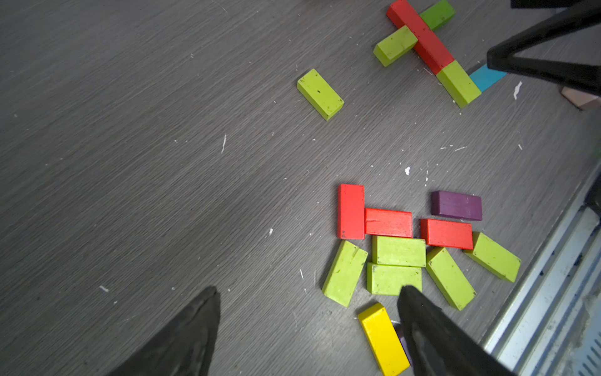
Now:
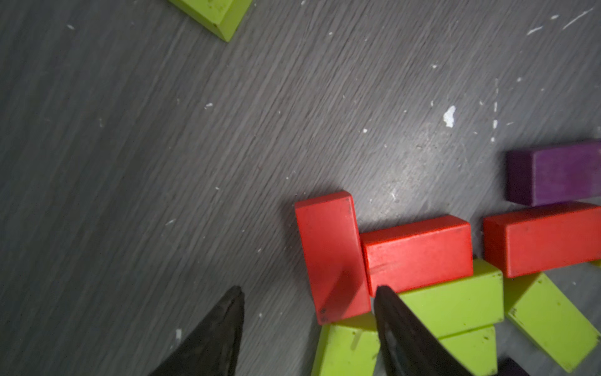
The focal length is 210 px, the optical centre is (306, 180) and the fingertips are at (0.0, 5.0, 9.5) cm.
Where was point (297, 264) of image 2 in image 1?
[333, 214]
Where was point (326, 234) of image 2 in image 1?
[351, 198]
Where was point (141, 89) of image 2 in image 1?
[291, 127]
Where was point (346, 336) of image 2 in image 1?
[351, 248]
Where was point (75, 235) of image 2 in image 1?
[246, 172]
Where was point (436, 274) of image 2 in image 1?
[396, 232]
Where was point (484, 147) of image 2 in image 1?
[421, 187]
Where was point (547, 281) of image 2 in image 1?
[446, 252]
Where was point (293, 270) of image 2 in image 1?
[330, 217]
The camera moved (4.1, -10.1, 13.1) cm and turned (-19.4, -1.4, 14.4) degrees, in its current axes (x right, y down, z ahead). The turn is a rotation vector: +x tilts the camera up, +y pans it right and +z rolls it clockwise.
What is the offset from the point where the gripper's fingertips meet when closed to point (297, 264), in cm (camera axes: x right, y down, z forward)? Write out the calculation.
In image 1: (333, 214)
Lens distortion: small
Without the rotation = (333, 214) rotated by (19.4, 1.4, -14.4) degrees = (337, 134)
Shift in y = 134 - 264 = -130 px
Pixels from centre = 134 - 180 = -46 px
Depth = (focal length × move down - pixels from centre × move ahead) / shift = (210 × (-10.1) - (-46) × 13.1) / (-130) = (-2121 - (-602.6)) / (-130) = -1518.4 / (-130) = 11.7 cm
Right of the camera ≈ -0.5 cm
Down from the camera ≈ 4.4 cm
From the fingertips = (right, down, depth) - fingertips = (-0.5, 4.4, 11.7) - (0.0, 5.0, 9.5) = (-0.5, -0.6, 2.2) cm
Between the fingers? no
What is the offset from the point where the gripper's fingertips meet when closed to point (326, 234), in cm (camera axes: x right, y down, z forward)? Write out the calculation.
In image 1: (351, 198)
Lens distortion: small
Without the rotation = (351, 198) rotated by (19.4, 1.4, -14.4) degrees = (352, 113)
Shift in y = 113 - 234 = -121 px
Pixels from centre = 113 - 180 = -67 px
Depth = (focal length × move down - pixels from centre × move ahead) / shift = (210 × (-10.1) - (-67) × 13.1) / (-121) = (-2121 - (-877.7)) / (-121) = -1243.3 / (-121) = 10.3 cm
Right of the camera = (x - centre x) × depth / focal length = (326 - 306) × 10.3 / 210 = 1.0 cm
Down from the camera = (y - centre y) × depth / focal length = (234 - 180) × 10.3 / 210 = 2.6 cm
From the fingertips = (right, down, depth) - fingertips = (1.0, 2.6, 10.3) - (0.0, 5.0, 9.5) = (1.0, -2.4, 0.8) cm
Between the fingers? no
